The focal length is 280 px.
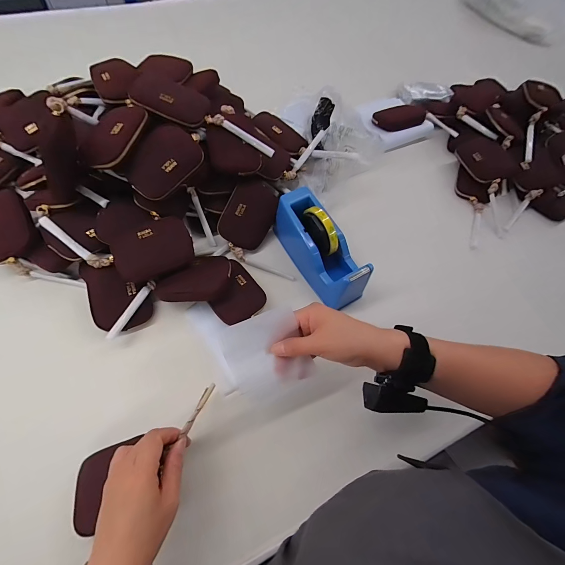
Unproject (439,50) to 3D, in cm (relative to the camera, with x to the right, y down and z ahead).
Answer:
(68.1, -100.6, 122.6)

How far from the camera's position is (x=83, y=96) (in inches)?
20.63

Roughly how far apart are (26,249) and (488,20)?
1.573 m

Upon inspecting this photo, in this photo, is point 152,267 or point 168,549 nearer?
point 168,549

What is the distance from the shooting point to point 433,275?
45.31 inches

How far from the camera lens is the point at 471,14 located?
3.527 ft

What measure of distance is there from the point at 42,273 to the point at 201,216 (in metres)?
0.276

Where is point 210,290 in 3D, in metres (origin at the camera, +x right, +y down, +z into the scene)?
(-0.112, 0.012, 0.441)

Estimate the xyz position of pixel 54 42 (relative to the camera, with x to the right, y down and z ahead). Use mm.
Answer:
(-754, -792, 932)

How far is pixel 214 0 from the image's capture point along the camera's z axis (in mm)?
1126

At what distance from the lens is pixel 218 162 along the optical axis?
18.55 inches

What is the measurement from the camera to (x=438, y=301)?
1.244m

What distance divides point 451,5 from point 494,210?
1.127 metres

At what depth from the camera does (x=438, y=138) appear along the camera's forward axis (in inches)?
27.26

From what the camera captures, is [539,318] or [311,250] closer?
[311,250]

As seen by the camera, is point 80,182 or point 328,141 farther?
point 328,141

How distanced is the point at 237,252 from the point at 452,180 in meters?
0.531

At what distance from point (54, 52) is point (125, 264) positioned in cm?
103.3

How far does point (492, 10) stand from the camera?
3.279ft

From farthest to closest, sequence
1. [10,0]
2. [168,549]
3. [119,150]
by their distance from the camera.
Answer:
[10,0] > [119,150] > [168,549]

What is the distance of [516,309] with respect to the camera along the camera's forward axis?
3.366ft

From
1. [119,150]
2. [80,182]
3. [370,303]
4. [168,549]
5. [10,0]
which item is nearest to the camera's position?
[168,549]

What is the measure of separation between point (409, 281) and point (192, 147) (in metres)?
1.103
